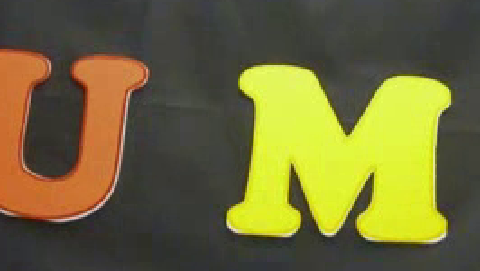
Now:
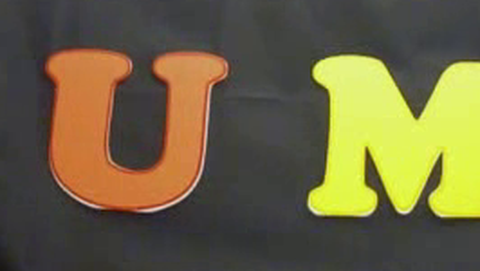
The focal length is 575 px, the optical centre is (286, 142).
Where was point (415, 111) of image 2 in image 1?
[347, 126]
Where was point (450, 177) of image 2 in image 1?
[380, 199]
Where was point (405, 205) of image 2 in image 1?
[330, 226]
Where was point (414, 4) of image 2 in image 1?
[353, 11]
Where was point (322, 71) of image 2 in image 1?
[248, 80]
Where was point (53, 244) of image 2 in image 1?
out of view
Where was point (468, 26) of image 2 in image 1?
[410, 36]
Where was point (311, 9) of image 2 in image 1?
[241, 14]
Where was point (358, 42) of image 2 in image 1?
[289, 50]
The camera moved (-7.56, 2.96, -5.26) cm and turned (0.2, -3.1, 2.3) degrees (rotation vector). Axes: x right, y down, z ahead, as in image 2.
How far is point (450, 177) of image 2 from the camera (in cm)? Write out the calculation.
In image 1: (380, 199)
Lens distortion: too large to triangulate
Depth ≈ 90.9 cm
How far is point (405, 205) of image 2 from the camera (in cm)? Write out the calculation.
In image 1: (330, 226)
Lens distortion: too large to triangulate
Depth ≈ 90.5 cm
